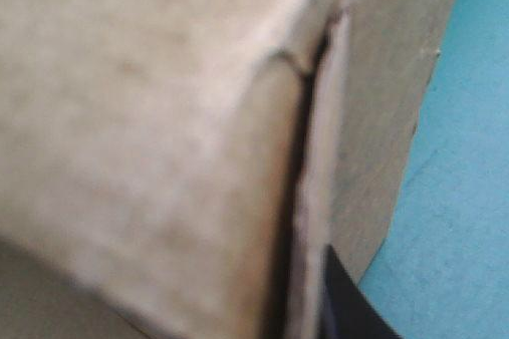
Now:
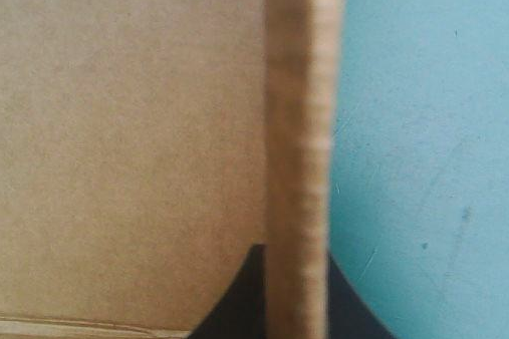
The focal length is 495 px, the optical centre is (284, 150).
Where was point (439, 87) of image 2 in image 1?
out of view
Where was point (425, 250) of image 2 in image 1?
out of view
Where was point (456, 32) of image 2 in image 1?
out of view
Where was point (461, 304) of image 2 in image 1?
out of view
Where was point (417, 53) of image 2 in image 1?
out of view
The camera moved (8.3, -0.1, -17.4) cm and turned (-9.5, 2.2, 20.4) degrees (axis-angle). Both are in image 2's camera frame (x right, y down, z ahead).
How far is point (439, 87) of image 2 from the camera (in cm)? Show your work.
Same point in image 1: out of view, so can't triangulate
Estimated depth: about 39.0 cm
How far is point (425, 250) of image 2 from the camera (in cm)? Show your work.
Same point in image 1: out of view, so can't triangulate
Estimated depth: about 36.2 cm
